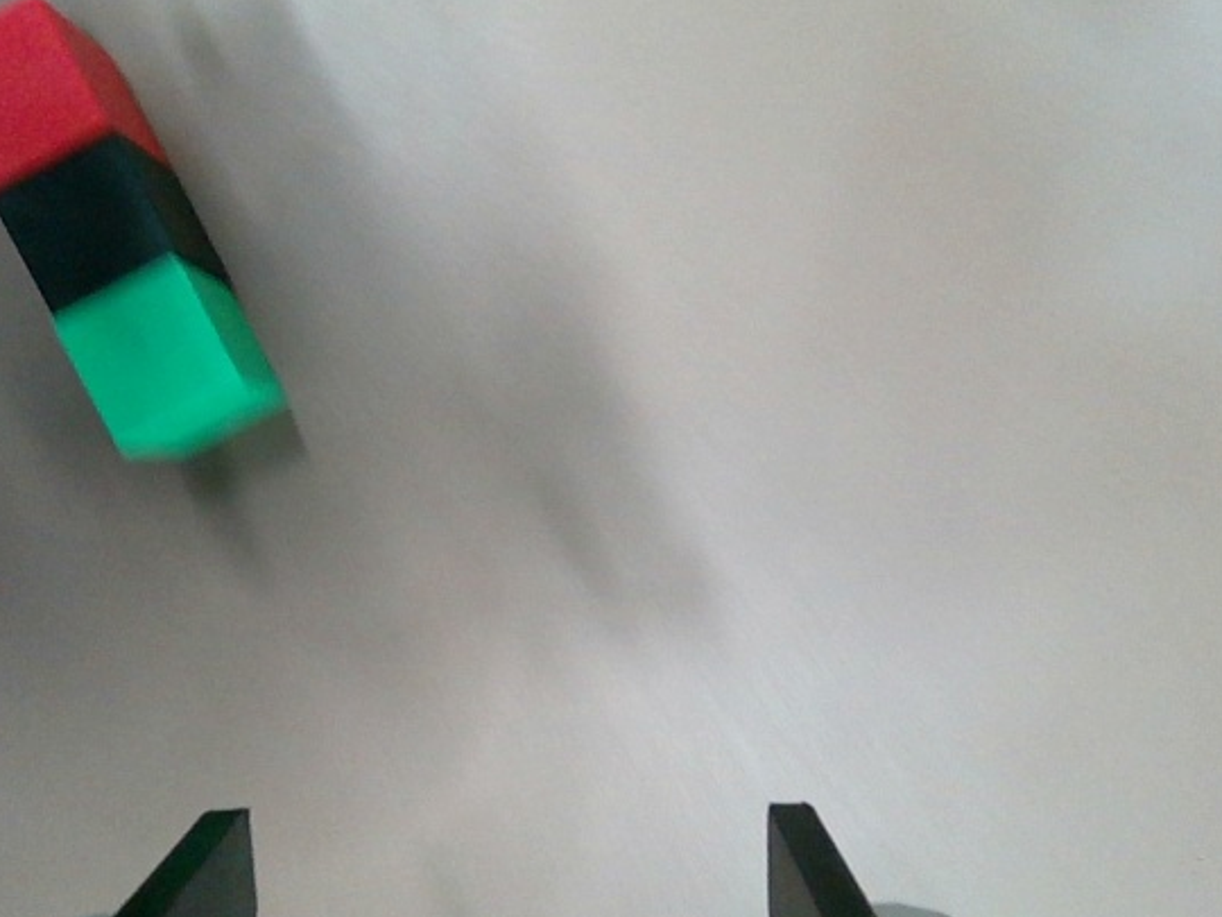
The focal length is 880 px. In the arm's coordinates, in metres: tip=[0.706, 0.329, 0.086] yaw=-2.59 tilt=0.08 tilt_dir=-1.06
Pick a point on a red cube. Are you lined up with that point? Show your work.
Red cube: at (32, 89)
Going straight down, the gripper lands at: (527, 704)
Error right in the picture ≈ -0.112 m
Error up in the picture ≈ 0.156 m
Picture right, in the arm's axes = (cos(yaw), sin(yaw)) = (cos(-2.59), sin(-2.59)) = (-0.852, -0.524)
Picture up, in the arm's axes = (-sin(yaw), cos(yaw)) = (0.524, -0.852)
Move = error right · picture right + error up · picture up = -0.112 · (-0.852, -0.524) + 0.156 · (0.524, -0.852) = (0.177, -0.074) m
Goal = tip + move = (0.706, 0.329) + (0.177, -0.074) = (0.883, 0.255) m
Length of the move = √(0.177² + (-0.074)²) = 0.192 m
Lined up (within 0.02 m)? 0.192 ≥ 0.02, so no
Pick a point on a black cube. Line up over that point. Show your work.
Black cube: at (107, 216)
Going straight down, the gripper lands at: (527, 704)
Error right in the picture ≈ -0.096 m
Error up in the picture ≈ 0.127 m
Picture right, in the arm's axes = (cos(yaw), sin(yaw)) = (cos(-2.59), sin(-2.59)) = (-0.852, -0.524)
Picture up, in the arm's axes = (-sin(yaw), cos(yaw)) = (0.524, -0.852)
Move = error right · picture right + error up · picture up = -0.096 · (-0.852, -0.524) + 0.127 · (0.524, -0.852) = (0.148, -0.058) m
Goal = tip + move = (0.706, 0.329) + (0.148, -0.058) = (0.854, 0.271) m
Length of the move = √(0.148² + (-0.058)²) = 0.159 m
Lined up to begin with (within 0.02 m)? 0.159 ≥ 0.02, so no
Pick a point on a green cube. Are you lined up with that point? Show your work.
Green cube: at (175, 358)
Going straight down, the gripper lands at: (527, 704)
Error right in the picture ≈ -0.080 m
Error up in the picture ≈ 0.093 m
Picture right, in the arm's axes = (cos(yaw), sin(yaw)) = (cos(-2.59), sin(-2.59)) = (-0.852, -0.524)
Picture up, in the arm's axes = (-sin(yaw), cos(yaw)) = (0.524, -0.852)
Move = error right · picture right + error up · picture up = -0.080 · (-0.852, -0.524) + 0.093 · (0.524, -0.852) = (0.117, -0.037) m
Goal = tip + move = (0.706, 0.329) + (0.117, -0.037) = (0.823, 0.292) m
Length of the move = √(0.117² + (-0.037)²) = 0.123 m
Lined up (within 0.02 m)? 0.123 ≥ 0.02, so no
